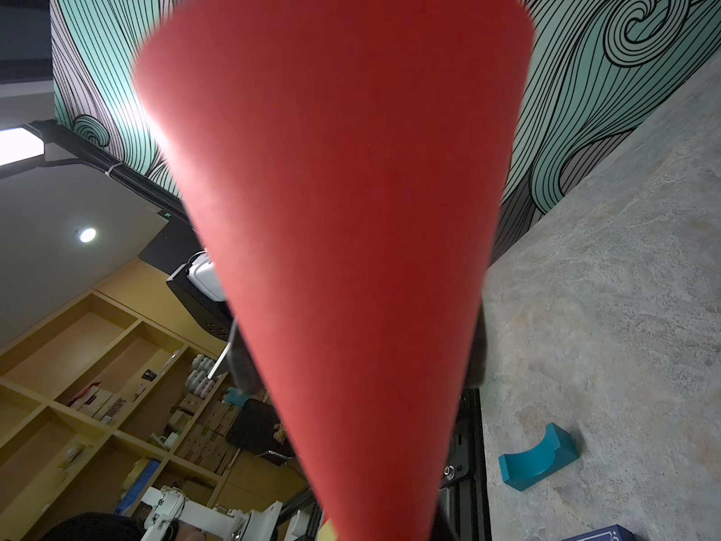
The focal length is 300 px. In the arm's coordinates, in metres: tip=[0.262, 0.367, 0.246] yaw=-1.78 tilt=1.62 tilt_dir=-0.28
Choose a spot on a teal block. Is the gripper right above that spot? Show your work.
Teal block: at (528, 466)
Where the gripper would land: below the picture
Offset right in the picture ≈ -0.097 m
Offset up in the picture ≈ 0.153 m
Picture right, in the arm's axes = (cos(yaw), sin(yaw)) = (cos(-1.78), sin(-1.78)) = (-0.208, -0.978)
Picture up, in the arm's axes = (-sin(yaw), cos(yaw)) = (0.978, -0.208)
Move = offset right · picture right + offset up · picture up = -0.097 · (-0.208, -0.978) + 0.153 · (0.978, -0.208) = (0.170, 0.063) m
Goal = tip + move = (0.262, 0.367) + (0.170, 0.063) = (0.432, 0.430) m
Length of the move = √(0.170² + 0.063²) = 0.181 m
Lined up (within 0.02 m)? 0.181 ≥ 0.02, so no
